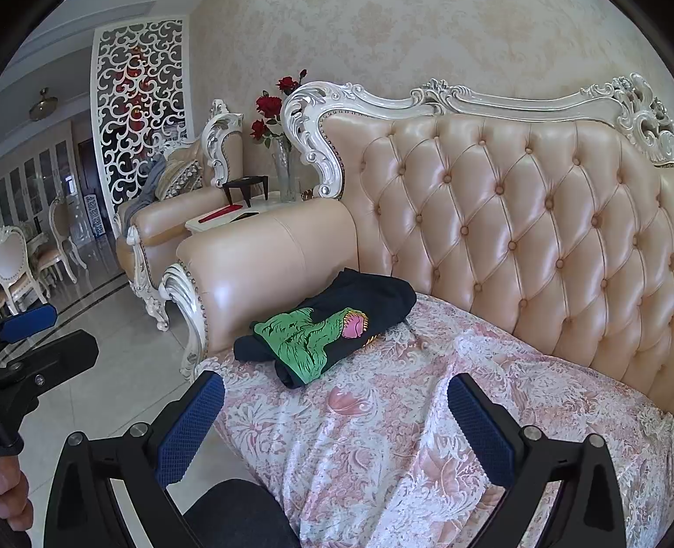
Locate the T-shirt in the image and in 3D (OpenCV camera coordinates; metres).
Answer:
(327, 328), at (-0.017, 0.096, 0.466)

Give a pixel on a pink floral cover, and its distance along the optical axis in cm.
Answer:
[405, 453], 28.6 cm

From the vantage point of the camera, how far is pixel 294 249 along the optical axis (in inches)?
24.15

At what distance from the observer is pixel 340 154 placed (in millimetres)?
740

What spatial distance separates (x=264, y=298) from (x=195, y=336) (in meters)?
0.177

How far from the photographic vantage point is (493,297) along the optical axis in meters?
0.557

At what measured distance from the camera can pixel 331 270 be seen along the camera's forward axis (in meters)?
0.696

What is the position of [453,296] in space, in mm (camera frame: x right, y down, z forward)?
(292, 54, 629)

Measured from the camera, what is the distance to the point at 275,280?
22.79 inches

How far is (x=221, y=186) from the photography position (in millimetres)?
1162

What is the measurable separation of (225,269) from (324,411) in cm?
33.4

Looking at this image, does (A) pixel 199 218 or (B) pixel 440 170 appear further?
(A) pixel 199 218

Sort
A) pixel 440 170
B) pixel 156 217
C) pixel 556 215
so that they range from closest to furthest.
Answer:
pixel 556 215
pixel 440 170
pixel 156 217

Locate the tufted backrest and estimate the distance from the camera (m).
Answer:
(514, 221), 0.496 m

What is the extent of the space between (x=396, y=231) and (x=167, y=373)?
41.50 inches

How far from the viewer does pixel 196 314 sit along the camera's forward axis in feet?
1.602

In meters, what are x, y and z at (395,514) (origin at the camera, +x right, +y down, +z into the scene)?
(0.070, 0.281, 0.216)

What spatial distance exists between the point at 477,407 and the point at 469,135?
0.669 m

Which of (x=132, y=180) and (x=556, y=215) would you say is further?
(x=132, y=180)

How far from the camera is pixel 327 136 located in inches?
28.67
